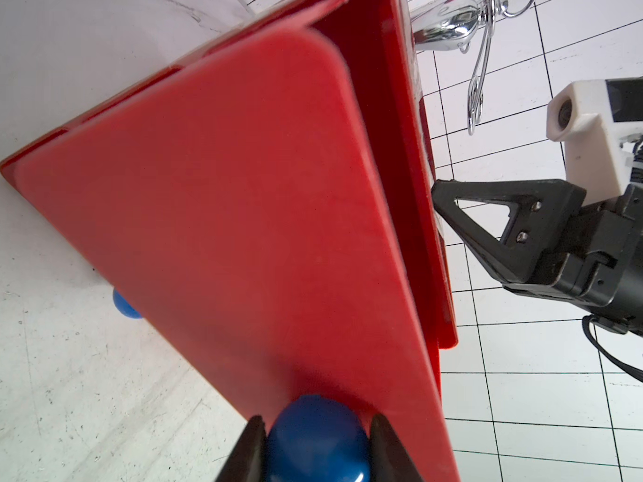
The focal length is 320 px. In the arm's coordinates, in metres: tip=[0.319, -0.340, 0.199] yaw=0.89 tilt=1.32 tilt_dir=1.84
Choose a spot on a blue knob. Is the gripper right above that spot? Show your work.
Blue knob: pixel (317, 443)
Spot straight below the gripper: (307, 427)
Gap right in the image: about -0.010 m, after correcting for the viewing angle (in raw pixels, the point is right of the landing spot)
Gap up in the image: about -0.003 m
Image right, in the arm's axes = (cos(yaw), sin(yaw)) = (cos(0.89), sin(0.89)) = (0.629, 0.777)
Image up, in the arm's axes = (-sin(yaw), cos(yaw)) = (-0.777, 0.629)
Move = gap right * image right + gap up * image up = -0.010 * (0.629, 0.777) + (-0.003) * (-0.777, 0.629) = (-0.004, -0.010) m
New position = tip + move = (0.319, -0.340) + (-0.004, -0.010) = (0.315, -0.350) m
Length of the move = sqrt((-0.004)^2 + (-0.010)^2) = 0.011 m
Lined up (within 0.02 m)? 0.011 < 0.02, so yes
